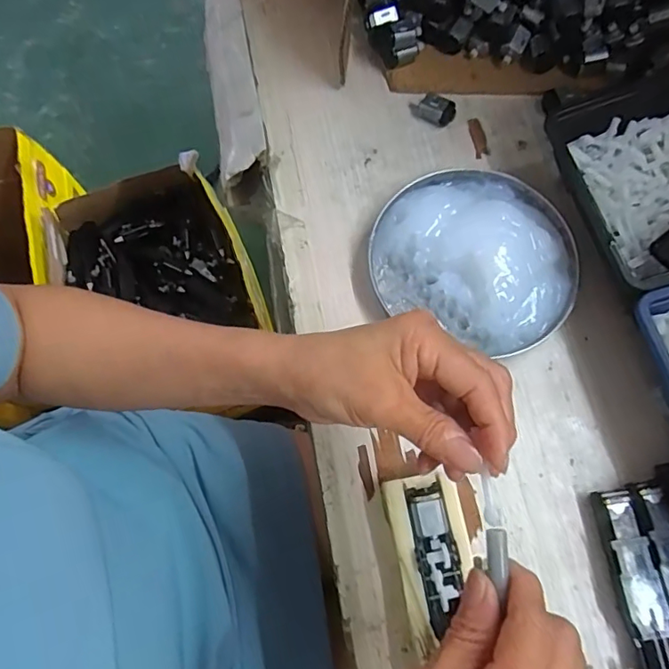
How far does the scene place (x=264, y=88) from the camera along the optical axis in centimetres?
43.9

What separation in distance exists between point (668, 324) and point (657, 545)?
0.14 meters

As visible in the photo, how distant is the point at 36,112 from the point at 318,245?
1195 millimetres

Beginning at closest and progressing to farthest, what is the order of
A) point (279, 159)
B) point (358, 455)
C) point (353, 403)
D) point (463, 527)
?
1. point (353, 403)
2. point (463, 527)
3. point (358, 455)
4. point (279, 159)

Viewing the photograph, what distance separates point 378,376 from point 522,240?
192 mm

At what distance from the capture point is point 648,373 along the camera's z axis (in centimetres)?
36.5

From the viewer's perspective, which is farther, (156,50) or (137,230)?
(156,50)

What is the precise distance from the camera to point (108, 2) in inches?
54.70

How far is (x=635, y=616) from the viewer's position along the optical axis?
0.995 feet

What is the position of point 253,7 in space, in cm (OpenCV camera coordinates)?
(-7.1, -28.5, 46.0)

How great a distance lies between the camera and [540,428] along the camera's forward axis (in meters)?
0.36

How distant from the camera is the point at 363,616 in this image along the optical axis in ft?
1.06

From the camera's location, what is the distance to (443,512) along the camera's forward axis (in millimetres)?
315

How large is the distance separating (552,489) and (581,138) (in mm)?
250

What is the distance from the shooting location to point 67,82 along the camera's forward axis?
4.233 ft

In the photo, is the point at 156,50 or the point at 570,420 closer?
the point at 570,420

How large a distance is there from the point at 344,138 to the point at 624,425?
0.973 ft

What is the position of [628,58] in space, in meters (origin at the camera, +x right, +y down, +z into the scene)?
(0.230, -0.216, 0.413)

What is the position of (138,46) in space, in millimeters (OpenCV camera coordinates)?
(-499, -732, 1342)

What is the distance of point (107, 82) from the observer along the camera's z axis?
1.30 metres

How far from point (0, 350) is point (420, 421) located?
0.23m

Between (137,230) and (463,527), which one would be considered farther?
(137,230)

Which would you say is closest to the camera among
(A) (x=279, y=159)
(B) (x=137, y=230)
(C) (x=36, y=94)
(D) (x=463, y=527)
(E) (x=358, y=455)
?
(D) (x=463, y=527)
